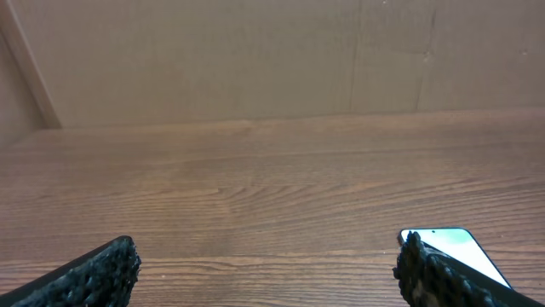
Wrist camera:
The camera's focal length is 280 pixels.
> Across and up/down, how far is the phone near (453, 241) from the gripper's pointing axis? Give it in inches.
7.5 in right; 5.4 in down
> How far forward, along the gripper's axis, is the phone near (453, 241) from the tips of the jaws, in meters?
About 0.149 m
